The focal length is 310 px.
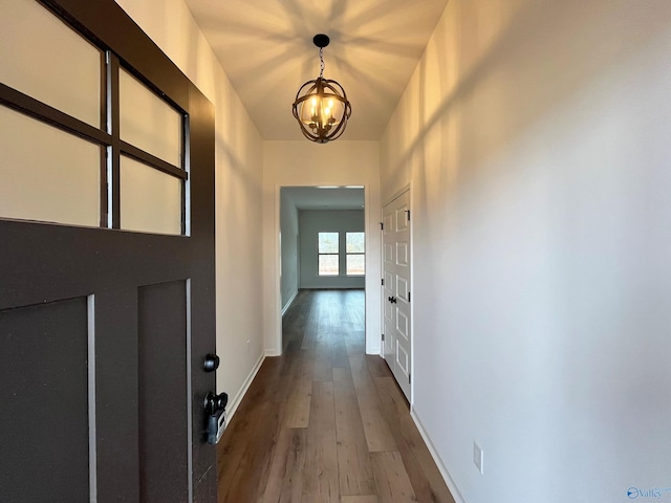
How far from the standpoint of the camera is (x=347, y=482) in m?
1.88

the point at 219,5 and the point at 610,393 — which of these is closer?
the point at 610,393

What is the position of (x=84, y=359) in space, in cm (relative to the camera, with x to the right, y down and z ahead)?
(-48, 21, 59)

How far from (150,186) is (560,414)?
1.43 m

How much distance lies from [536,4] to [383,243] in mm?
2999

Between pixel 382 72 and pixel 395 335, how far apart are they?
2.51 metres

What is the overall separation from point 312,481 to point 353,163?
3.45 metres

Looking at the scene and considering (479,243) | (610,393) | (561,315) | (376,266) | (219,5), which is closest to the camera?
(610,393)

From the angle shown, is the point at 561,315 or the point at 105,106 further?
the point at 561,315

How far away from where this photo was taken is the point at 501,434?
1.34 metres

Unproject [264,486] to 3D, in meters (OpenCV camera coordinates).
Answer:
(-0.42, 1.39, 1.85)

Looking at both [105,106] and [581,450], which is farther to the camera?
[581,450]

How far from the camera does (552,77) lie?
103cm

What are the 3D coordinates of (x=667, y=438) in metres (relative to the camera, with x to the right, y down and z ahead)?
(0.75, 0.42, 0.71)

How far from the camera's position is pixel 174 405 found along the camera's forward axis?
2.89 ft

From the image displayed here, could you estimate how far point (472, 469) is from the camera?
158 centimetres

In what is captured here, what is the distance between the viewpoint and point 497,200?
138 cm

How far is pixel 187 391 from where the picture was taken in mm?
941

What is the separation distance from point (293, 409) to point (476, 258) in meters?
2.09

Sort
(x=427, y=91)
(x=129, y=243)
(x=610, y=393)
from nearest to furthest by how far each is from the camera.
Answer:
(x=129, y=243) < (x=610, y=393) < (x=427, y=91)

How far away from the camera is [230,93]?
271 cm

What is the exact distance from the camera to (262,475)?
6.37 ft

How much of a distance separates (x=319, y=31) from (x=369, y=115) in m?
1.42
